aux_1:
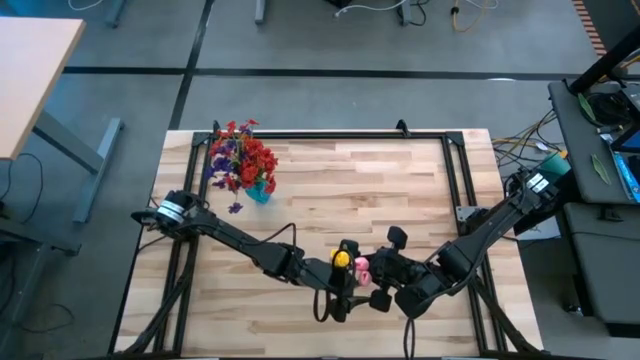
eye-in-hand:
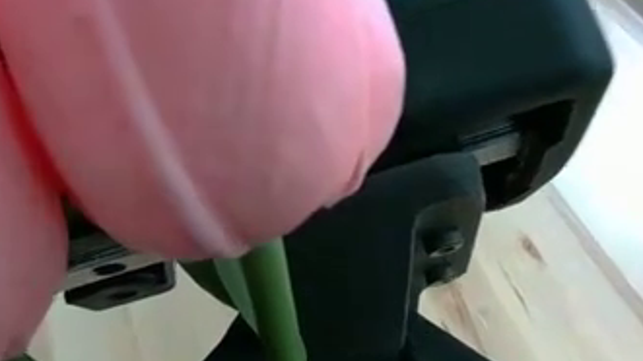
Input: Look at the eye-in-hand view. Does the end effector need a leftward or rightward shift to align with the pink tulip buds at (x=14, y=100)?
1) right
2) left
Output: 2) left
